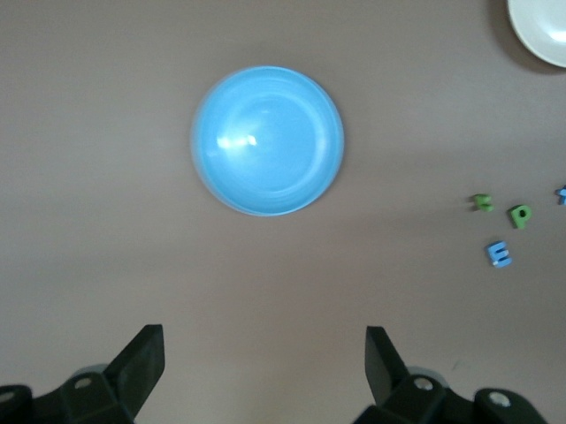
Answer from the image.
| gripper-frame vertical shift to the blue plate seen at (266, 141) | 13.8 centimetres up |
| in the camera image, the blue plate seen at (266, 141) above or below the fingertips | above |
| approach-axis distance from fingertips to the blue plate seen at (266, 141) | 33.1 centimetres |
